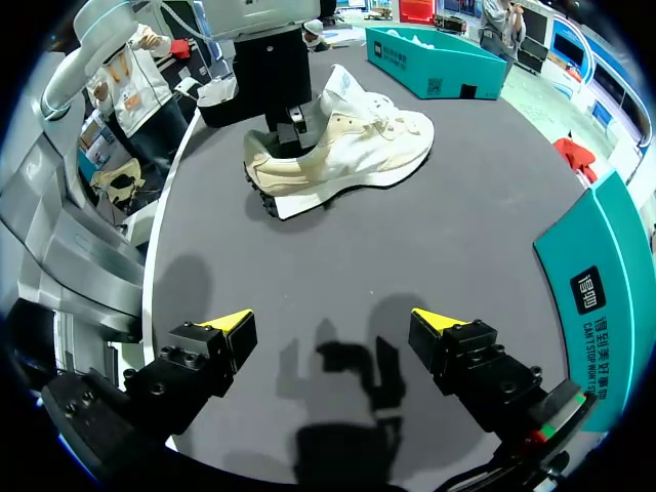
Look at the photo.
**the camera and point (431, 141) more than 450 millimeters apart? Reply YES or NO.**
NO.

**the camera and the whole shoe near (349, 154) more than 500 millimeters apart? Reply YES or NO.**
NO.

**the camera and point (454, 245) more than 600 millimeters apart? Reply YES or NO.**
NO.

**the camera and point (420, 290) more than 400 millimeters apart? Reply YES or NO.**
NO.

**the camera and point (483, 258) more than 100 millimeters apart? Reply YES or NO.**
YES.

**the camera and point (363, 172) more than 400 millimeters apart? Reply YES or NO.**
NO.

